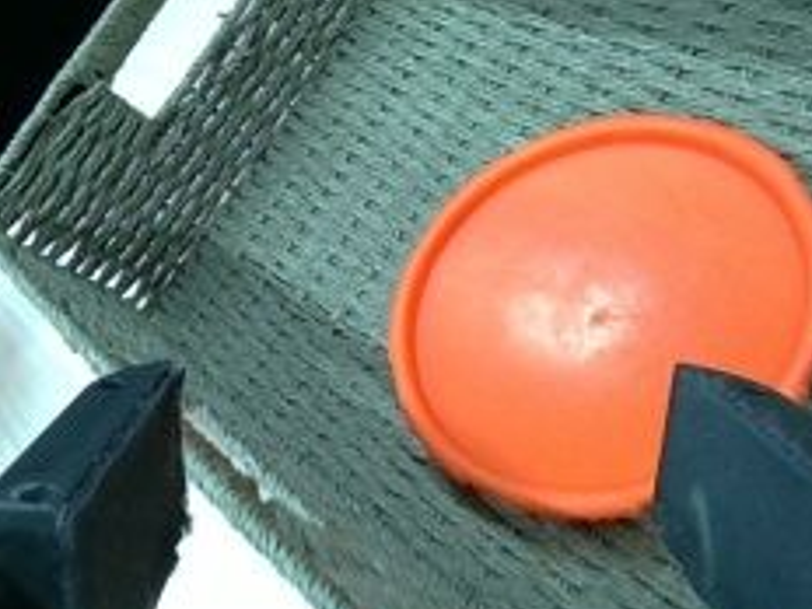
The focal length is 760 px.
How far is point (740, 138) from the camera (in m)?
0.254
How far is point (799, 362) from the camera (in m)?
0.219
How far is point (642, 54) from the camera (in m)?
0.308
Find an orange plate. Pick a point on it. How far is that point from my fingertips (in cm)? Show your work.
Where the fingertips would meet: pixel (405, 398), depth ≈ 11.2 cm
Orange plate: pixel (628, 257), depth ≈ 26.7 cm
Forward = object depth - fingertip depth = 26.7 - 11.2 = 15.5 cm
Right of the fingertips ≈ 9.1 cm
Down from the fingertips ≈ -4.0 cm
Total distance = √(forward² + right² + down²) = √(15.5² + 9.1² + (-4.0)²) = 18.4 cm
